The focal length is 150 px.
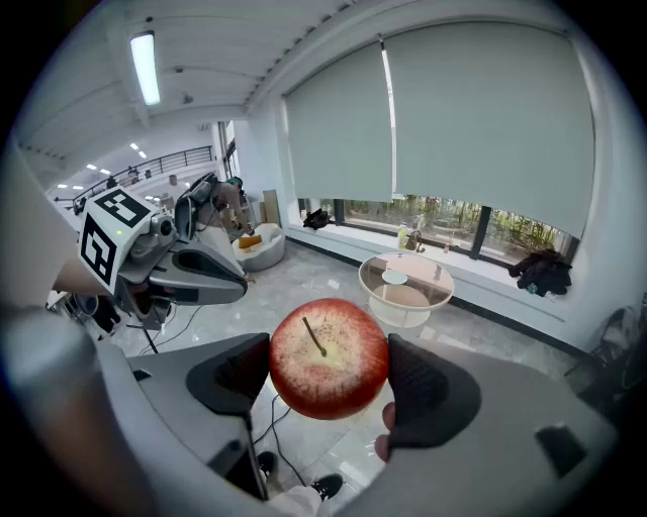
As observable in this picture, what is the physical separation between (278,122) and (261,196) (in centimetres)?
175.7

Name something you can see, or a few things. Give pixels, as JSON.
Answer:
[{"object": "apple", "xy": [329, 358]}]

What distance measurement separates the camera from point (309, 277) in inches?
81.15

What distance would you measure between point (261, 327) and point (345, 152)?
2285mm

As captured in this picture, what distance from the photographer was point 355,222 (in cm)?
232.8

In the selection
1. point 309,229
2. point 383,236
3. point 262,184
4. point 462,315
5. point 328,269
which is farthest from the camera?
point 262,184

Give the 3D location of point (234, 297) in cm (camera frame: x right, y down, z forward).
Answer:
(-10.6, 4.4, 16.0)

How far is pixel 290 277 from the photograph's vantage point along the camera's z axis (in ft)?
6.894

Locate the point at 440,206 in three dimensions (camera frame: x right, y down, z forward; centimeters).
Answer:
(130.6, -60.4, 144.5)

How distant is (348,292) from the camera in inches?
68.38

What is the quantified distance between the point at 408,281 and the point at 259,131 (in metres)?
3.688

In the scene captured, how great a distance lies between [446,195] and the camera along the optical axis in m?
1.202

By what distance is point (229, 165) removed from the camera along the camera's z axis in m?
5.338

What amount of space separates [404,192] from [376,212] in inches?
24.41

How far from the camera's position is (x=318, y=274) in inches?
83.02

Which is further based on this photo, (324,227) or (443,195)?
(324,227)

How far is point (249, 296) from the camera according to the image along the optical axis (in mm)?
1796

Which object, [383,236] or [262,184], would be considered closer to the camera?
[383,236]
